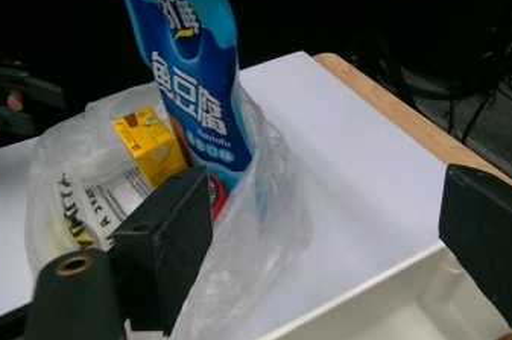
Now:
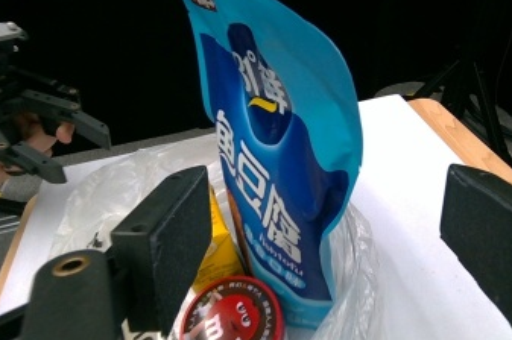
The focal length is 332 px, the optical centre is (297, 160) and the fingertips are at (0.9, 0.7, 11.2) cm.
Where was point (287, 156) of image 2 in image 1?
[204, 58]
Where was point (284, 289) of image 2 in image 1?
[222, 171]
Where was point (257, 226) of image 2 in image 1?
[194, 125]
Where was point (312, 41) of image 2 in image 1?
out of view
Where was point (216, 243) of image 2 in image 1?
[167, 147]
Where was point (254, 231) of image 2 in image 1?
[193, 130]
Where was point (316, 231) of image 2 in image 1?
[228, 95]
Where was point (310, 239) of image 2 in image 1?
[226, 105]
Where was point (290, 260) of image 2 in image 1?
[220, 136]
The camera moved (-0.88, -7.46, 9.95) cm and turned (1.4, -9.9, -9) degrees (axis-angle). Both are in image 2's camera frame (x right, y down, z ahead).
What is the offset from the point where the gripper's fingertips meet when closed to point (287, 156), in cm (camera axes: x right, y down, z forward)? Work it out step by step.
In image 1: (204, 58)
Lens distortion: small
With the camera's turn undone = (204, 58) rotated by (-1.4, 9.9, 9) degrees = (279, 61)
Disparity in y = 61 − 156 = -95 px
Pixels from centre = 61 − 160 = -99 px
Depth = (focal length × move down − pixels from centre × move ahead) ÷ disparity = (332 × (-7.46) − (-99) × 9.95) ÷ (-95) = (-2476.72 − (-985.05)) ÷ (-95) = -1491.67 ÷ (-95) = 15.7 cm
Right of the camera = (x − centre x) × depth ÷ focal length = (287 − 297) × 15.7 ÷ 332 = -0.5 cm
Down from the camera = (y − centre y) × depth ÷ focal length = (156 − 160) × 15.7 ÷ 332 = -0.2 cm
From the fingertips = (right, down, depth) − fingertips = (-0.5, -0.2, 15.7) − (0.9, 0.7, 11.2) = (-1.4, -0.9, 4.5) cm
Between the fingers? no
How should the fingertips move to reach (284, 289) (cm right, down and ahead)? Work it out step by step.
In image 1: (222, 171)
Lens distortion: small
With the camera's turn undone = (222, 171) rotated by (-1.4, 9.9, 9) degrees = (279, 172)
Disparity in y = 172 − 289 = -117 px
Pixels from centre = 172 − 160 = 12 px
Depth = (focal length × move down − pixels from centre × move ahead) ÷ disparity = (332 × (-7.46) − 12 × 9.95) ÷ (-117) = (-2476.72 − 119.4) ÷ (-117) = -2596.12 ÷ (-117) = 22.2 cm
Right of the camera = (x − centre x) × depth ÷ focal length = (284 − 297) × 22.2 ÷ 332 = -0.9 cm
Down from the camera = (y − centre y) × depth ÷ focal length = (289 − 160) × 22.2 ÷ 332 = 8.6 cm
From the fingertips = (right, down, depth) − fingertips = (-0.9, 8.6, 22.2) − (0.9, 0.7, 11.2) = (-1.8, 7.9, 11.0) cm
Between the fingers? no
